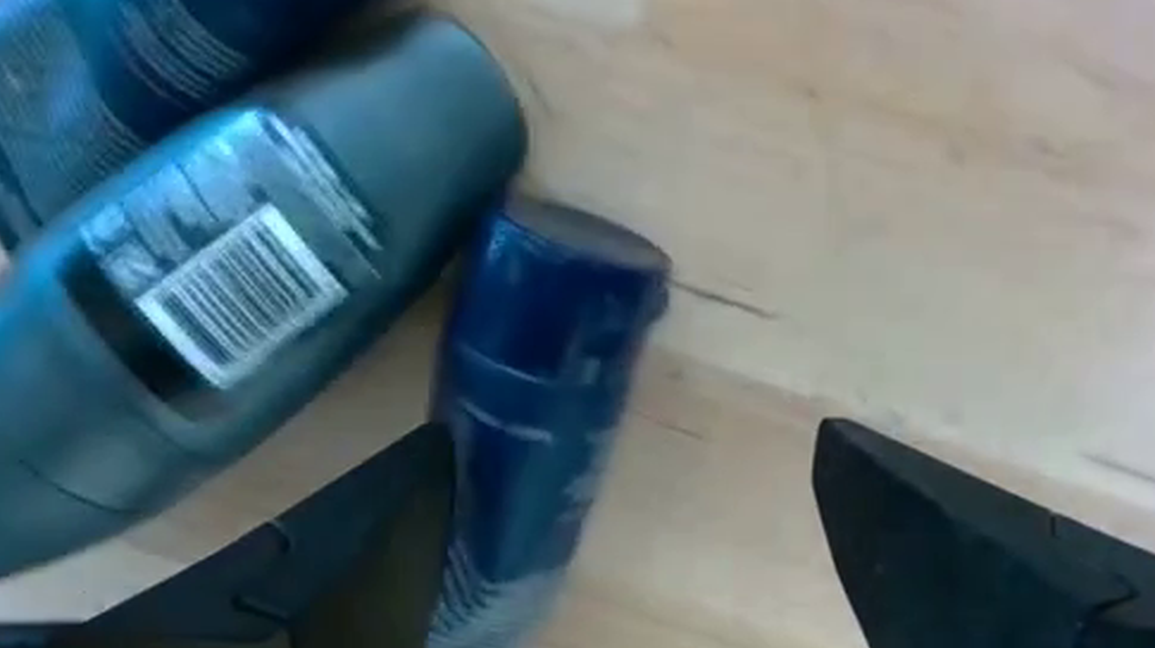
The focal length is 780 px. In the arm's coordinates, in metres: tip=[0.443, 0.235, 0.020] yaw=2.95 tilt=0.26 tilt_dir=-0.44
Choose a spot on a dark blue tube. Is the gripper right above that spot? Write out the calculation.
Dark blue tube: pixel (532, 432)
Where the gripper would land: (675, 402)
Offset right in the picture ≈ -0.015 m
Offset up in the picture ≈ 0.006 m (as if seen from straight overhead; perspective puts the point's pixel below the landing spot)
Picture right, in the arm's axes = (cos(yaw), sin(yaw)) = (cos(2.95), sin(2.95)) = (-0.982, 0.190)
Picture up, in the arm's axes = (-sin(yaw), cos(yaw)) = (-0.190, -0.982)
Move = offset right * picture right + offset up * picture up = -0.015 * (-0.982, 0.190) + 0.006 * (-0.190, -0.982) = (0.014, -0.009) m
Goal = tip + move = (0.443, 0.235) + (0.014, -0.009) = (0.457, 0.226) m
Length of the move = sqrt(0.014^2 + (-0.009)^2) = 0.017 m
Lined up (within 0.02 m)? 0.017 < 0.02, so yes
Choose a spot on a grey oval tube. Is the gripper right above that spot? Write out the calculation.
Grey oval tube: pixel (177, 315)
Where the gripper would land: (675, 402)
Offset right in the picture ≈ -0.063 m
Offset up in the picture ≈ 0.021 m
Picture right, in the arm's axes = (cos(yaw), sin(yaw)) = (cos(2.95), sin(2.95)) = (-0.982, 0.190)
Picture up, in the arm's axes = (-sin(yaw), cos(yaw)) = (-0.190, -0.982)
Move = offset right * picture right + offset up * picture up = -0.063 * (-0.982, 0.190) + 0.021 * (-0.190, -0.982) = (0.058, -0.033) m
Goal = tip + move = (0.443, 0.235) + (0.058, -0.033) = (0.501, 0.202) m
Length of the move = sqrt(0.058^2 + (-0.033)^2) = 0.067 m
Lined up (within 0.02 m)? 0.067 >= 0.02, so no
